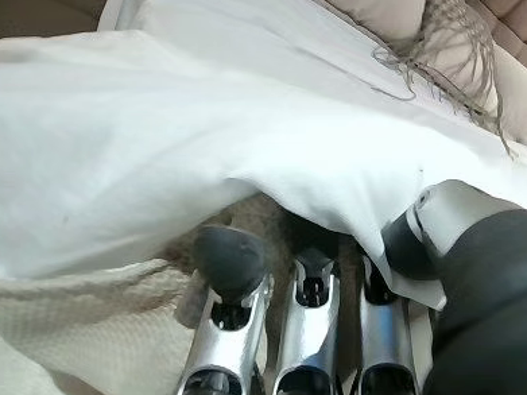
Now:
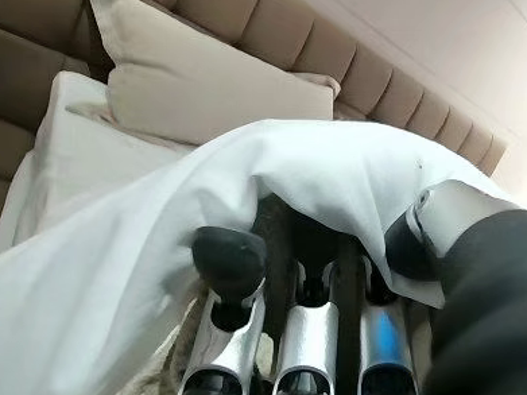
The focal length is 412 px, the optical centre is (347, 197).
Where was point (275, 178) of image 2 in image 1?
moved
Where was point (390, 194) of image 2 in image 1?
moved
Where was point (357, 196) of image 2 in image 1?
moved
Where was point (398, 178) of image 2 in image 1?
moved
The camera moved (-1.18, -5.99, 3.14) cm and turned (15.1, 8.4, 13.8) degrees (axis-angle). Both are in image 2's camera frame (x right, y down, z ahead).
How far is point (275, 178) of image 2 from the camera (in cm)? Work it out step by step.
In image 1: it moved, so can't triangulate
Depth ≈ 10.7 cm
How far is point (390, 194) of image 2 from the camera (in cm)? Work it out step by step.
In image 1: it moved, so can't triangulate
Depth ≈ 10.9 cm
